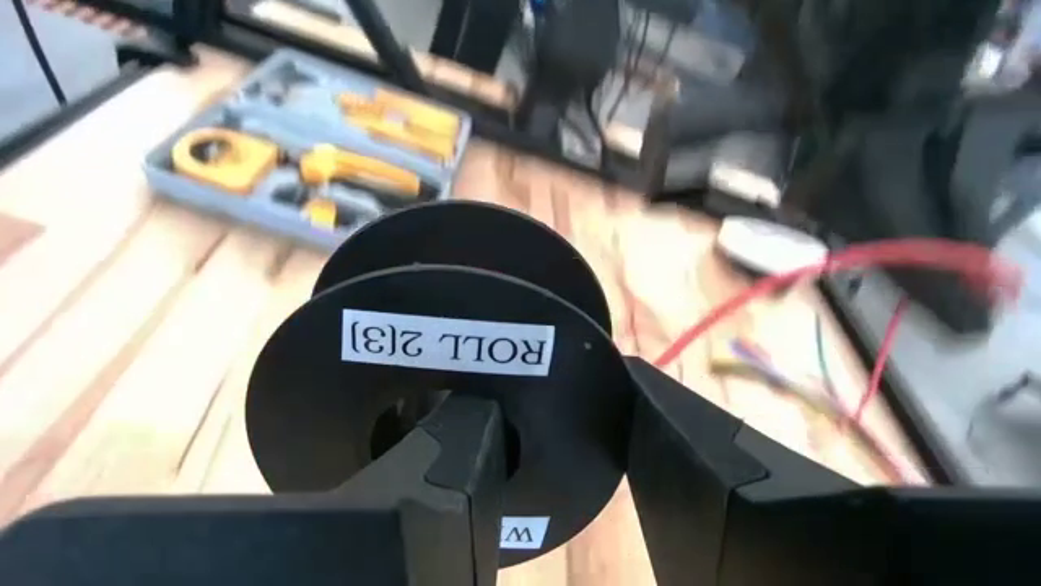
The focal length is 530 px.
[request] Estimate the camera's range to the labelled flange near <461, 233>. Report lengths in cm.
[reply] 10.5
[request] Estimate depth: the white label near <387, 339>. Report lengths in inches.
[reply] 3.4
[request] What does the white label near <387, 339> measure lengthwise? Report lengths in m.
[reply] 0.034
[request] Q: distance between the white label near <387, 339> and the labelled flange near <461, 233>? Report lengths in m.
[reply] 0.029
